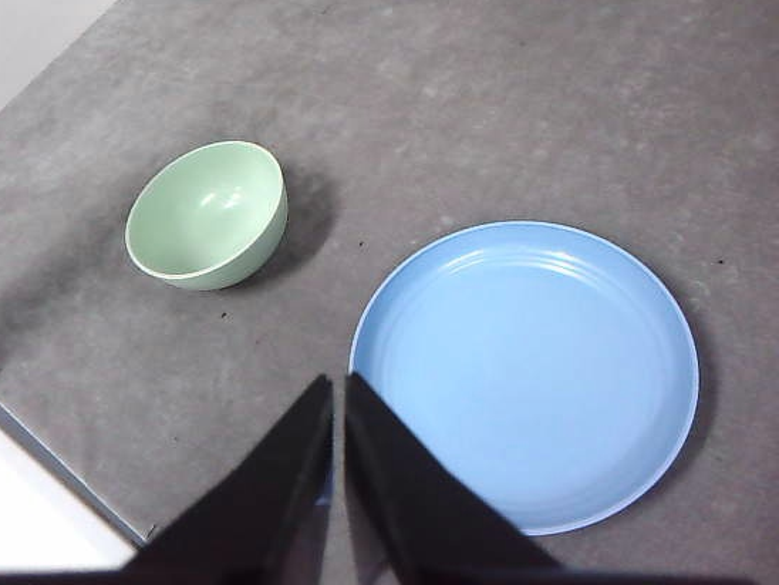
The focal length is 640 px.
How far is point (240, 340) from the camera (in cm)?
48.3
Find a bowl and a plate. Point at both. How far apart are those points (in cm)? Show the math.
Bowl: at (205, 222), depth ≈ 56.8 cm
Plate: at (530, 350), depth ≈ 40.4 cm
Gap in the image plane ≈ 25.3 cm
Depth gap = 56.8 − 40.4 = 16.4 cm
Distance = √(gap in the image plane² + depth gap²) = √(25.3² + 16.4²) = 30.2 cm
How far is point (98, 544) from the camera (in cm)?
42.7
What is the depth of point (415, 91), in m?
0.578
